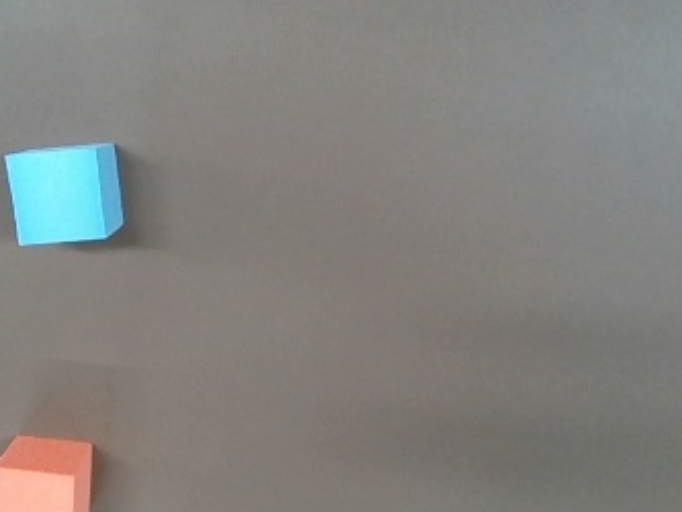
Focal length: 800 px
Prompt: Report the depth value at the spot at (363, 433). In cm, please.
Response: 62.3 centimetres

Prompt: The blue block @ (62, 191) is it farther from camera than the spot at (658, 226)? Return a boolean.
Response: false

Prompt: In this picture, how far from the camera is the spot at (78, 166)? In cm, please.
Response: 50.1 centimetres

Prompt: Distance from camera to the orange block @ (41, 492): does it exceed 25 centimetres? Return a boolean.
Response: true

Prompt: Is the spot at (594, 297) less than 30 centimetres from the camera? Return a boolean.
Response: false

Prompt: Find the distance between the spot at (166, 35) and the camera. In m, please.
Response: 0.551 metres

